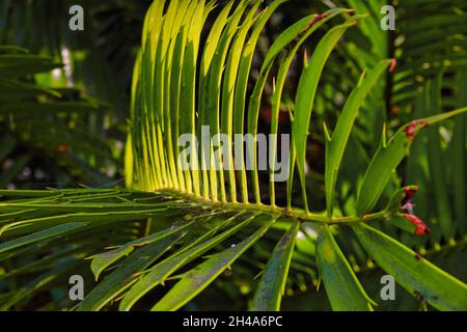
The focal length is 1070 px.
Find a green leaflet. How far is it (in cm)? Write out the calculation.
Position in the image: (264, 77)
Endpoints: (255, 199), (301, 19)
Apparent size = √((301 - 255)² + (199 - 19)²) = 186 px
Physical size ≈ 14.0 cm
Distance from the camera = focal length × physical size / apparent size = 1070 × 14.0 / 186 = 80.5 cm
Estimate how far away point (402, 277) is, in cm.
69.9
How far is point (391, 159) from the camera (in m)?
0.722
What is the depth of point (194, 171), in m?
0.924
